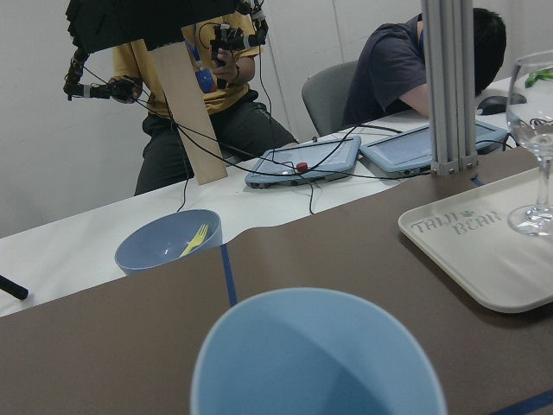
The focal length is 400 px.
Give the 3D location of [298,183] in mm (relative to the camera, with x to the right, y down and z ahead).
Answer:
(55, -66, 1017)

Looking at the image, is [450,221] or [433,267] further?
[450,221]

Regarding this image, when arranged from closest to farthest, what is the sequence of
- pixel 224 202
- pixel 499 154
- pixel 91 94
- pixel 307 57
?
1. pixel 499 154
2. pixel 224 202
3. pixel 91 94
4. pixel 307 57

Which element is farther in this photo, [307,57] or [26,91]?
[307,57]

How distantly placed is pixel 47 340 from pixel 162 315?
0.527 ft

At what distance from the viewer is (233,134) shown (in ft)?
4.808

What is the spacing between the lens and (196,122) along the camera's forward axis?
1141 mm

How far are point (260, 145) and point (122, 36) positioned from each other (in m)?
0.562

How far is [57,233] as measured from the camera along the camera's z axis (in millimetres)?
1155

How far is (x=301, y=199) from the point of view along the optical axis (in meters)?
0.947

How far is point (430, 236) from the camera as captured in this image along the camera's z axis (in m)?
0.517

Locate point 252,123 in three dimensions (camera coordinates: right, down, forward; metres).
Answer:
(-0.088, -0.313, 1.453)

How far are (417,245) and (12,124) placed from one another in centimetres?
239.1

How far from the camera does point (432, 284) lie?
44.3 centimetres

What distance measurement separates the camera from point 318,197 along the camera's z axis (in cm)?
93.5

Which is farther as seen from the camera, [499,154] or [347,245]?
[499,154]

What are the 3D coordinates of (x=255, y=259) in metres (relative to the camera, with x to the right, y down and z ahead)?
(-0.031, 0.071, 0.570)

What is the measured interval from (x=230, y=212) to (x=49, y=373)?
22.39 inches

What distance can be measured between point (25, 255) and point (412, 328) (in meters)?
1.046

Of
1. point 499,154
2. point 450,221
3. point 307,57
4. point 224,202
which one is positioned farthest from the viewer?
point 307,57

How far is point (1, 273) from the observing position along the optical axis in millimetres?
1003

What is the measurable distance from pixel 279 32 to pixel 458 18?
1936 mm

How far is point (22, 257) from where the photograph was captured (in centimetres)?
106.0
